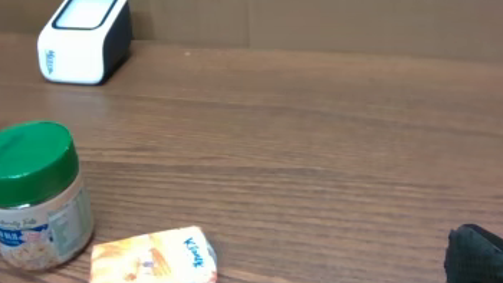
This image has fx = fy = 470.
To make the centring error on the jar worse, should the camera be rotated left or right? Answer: Right.
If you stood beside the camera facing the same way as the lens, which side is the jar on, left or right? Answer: Left.
